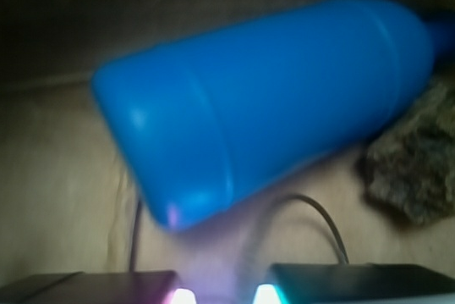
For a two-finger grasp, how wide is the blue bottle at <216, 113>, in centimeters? 2.9 cm.
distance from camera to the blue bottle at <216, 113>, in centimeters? 4.5 cm.
